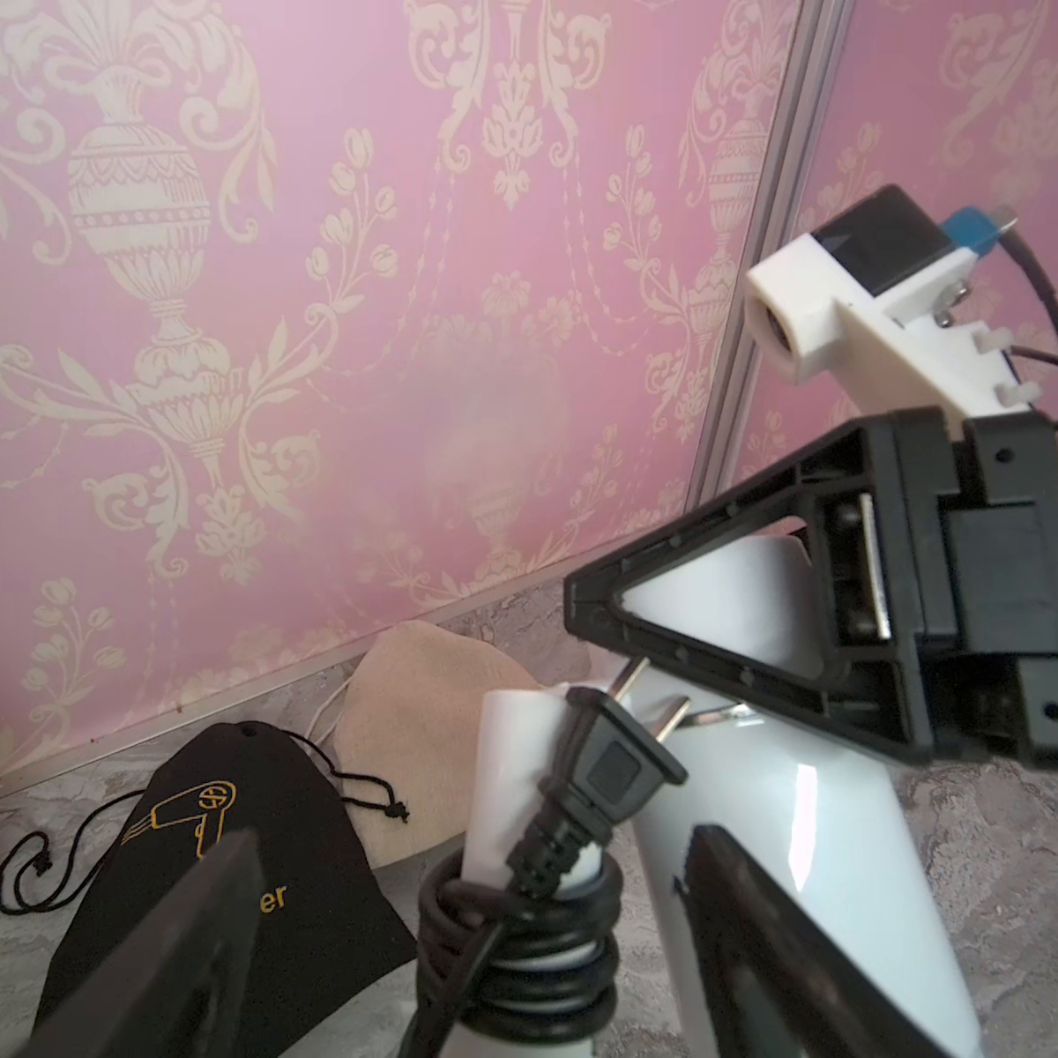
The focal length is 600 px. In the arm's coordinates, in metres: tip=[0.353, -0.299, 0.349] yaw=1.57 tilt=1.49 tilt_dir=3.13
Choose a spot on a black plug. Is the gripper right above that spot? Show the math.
Black plug: at (614, 765)
Where the gripper would land: (467, 986)
Error right in the picture ≈ 0.030 m
Error up in the picture ≈ 0.028 m
Picture right, in the arm's axes = (cos(yaw), sin(yaw)) = (cos(1.57), sin(1.57)) = (0.001, 1.000)
Picture up, in the arm's axes = (-sin(yaw), cos(yaw)) = (-1.000, 0.001)
Move = error right × picture right + error up × picture up = 0.030 × (0.001, 1.000) + 0.028 × (-1.000, 0.001) = (-0.028, 0.030) m
Target = tip + move = (0.353, -0.299) + (-0.028, 0.030) = (0.325, -0.269) m
Distance to move = √((-0.028)² + 0.030²) = 0.041 m
Lined up (within 0.02 m)? 0.041 ≥ 0.02, so no
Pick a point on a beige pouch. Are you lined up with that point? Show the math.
Beige pouch: at (425, 674)
Where the gripper would land: (467, 986)
Error right in the picture ≈ -0.030 m
Error up in the picture ≈ 0.308 m
Picture right, in the arm's axes = (cos(yaw), sin(yaw)) = (cos(1.57), sin(1.57)) = (0.001, 1.000)
Picture up, in the arm's axes = (-sin(yaw), cos(yaw)) = (-1.000, 0.001)
Move = error right × picture right + error up × picture up = -0.030 × (0.001, 1.000) + 0.308 × (-1.000, 0.001) = (-0.308, -0.030) m
Target = tip + move = (0.353, -0.299) + (-0.308, -0.030) = (0.045, -0.329) m
Distance to move = √((-0.308)² + (-0.030)²) = 0.309 m
Lined up (within 0.02 m)? 0.309 ≥ 0.02, so no
